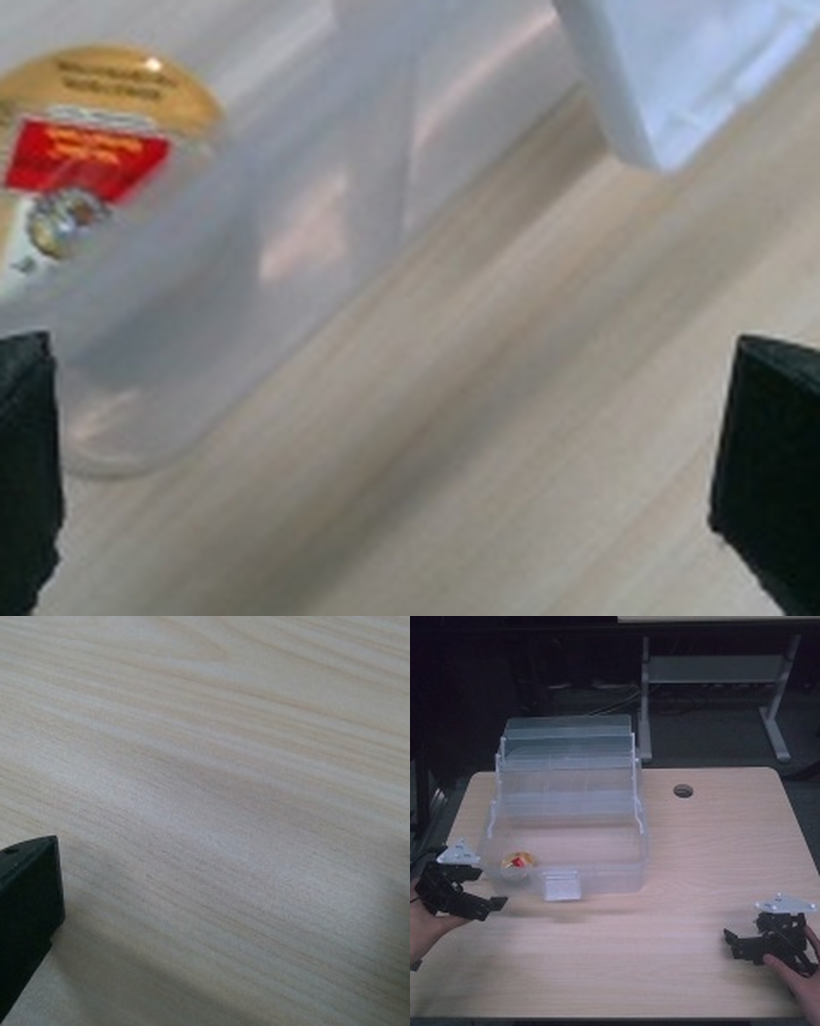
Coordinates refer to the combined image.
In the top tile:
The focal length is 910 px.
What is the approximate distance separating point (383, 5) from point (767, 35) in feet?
0.342

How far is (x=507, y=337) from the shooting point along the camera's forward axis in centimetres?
21.7

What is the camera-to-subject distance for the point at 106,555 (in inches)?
7.59

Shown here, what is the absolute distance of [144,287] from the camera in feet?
0.705

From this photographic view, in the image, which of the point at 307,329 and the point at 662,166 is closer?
the point at 662,166

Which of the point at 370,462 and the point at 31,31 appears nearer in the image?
the point at 370,462

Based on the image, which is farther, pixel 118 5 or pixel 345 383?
pixel 118 5

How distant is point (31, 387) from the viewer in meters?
0.084

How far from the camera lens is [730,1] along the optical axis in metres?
0.177

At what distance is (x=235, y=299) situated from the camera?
216mm

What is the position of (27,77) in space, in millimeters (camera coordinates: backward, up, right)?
(-204, 54, -90)

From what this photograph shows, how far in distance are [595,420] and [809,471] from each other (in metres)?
0.123

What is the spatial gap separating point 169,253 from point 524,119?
0.318ft

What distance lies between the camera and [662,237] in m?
0.229

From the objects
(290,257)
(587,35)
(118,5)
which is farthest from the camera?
(118,5)

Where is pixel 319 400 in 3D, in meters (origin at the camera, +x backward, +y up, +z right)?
(-0.209, -0.021, -0.021)

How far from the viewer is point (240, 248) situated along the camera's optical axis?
0.722 ft

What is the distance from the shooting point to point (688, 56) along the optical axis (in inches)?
6.75

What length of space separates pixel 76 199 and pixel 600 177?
12.7 centimetres

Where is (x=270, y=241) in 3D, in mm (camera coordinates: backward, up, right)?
(-222, 16, -35)

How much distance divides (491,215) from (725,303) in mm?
59

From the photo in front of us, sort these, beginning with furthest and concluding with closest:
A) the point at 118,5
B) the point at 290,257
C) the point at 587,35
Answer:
the point at 118,5 → the point at 290,257 → the point at 587,35

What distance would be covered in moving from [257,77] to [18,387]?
171mm
